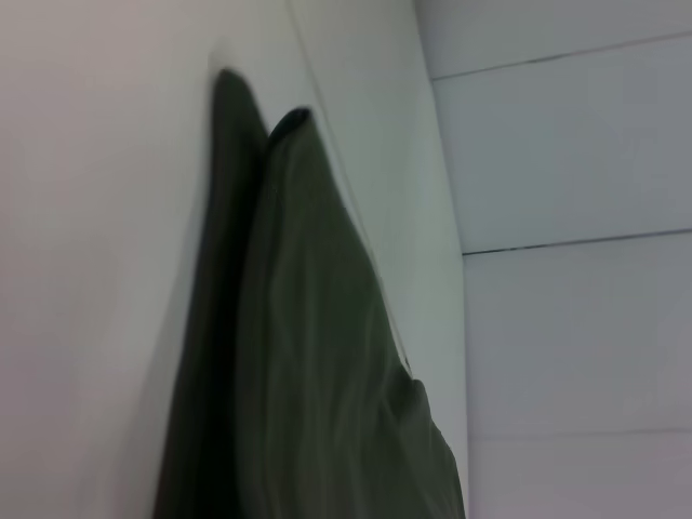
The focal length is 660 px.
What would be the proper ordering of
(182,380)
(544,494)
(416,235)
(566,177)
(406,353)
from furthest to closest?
(566,177) → (544,494) → (416,235) → (406,353) → (182,380)

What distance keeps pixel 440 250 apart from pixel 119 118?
0.78 metres

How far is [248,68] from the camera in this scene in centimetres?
29.5

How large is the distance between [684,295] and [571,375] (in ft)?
0.77

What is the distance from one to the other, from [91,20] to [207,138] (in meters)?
0.07

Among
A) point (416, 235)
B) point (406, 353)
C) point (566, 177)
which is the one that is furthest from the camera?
point (566, 177)

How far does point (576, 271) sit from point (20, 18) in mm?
1160

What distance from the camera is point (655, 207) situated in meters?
1.16

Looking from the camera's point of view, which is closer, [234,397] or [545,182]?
[234,397]

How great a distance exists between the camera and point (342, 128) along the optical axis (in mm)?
453

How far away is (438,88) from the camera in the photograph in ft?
3.38

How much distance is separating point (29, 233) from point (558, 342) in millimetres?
1071

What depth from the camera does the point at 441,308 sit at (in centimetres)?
87.3

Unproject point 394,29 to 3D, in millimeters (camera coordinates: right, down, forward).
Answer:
(61, -256, 722)

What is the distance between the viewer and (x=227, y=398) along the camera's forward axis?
0.756 ft

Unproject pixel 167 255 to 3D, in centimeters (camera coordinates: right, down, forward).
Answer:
(-5.4, -0.3, 20.9)

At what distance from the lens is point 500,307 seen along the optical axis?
47.23 inches

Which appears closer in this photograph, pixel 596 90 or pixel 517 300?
pixel 596 90

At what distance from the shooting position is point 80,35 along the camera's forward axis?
0.18 metres

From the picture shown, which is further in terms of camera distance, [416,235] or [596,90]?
[596,90]

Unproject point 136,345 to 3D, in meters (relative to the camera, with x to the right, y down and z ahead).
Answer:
(-0.057, 0.023, 0.188)

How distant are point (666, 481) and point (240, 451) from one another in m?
0.89

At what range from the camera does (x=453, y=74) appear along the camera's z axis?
3.324 ft
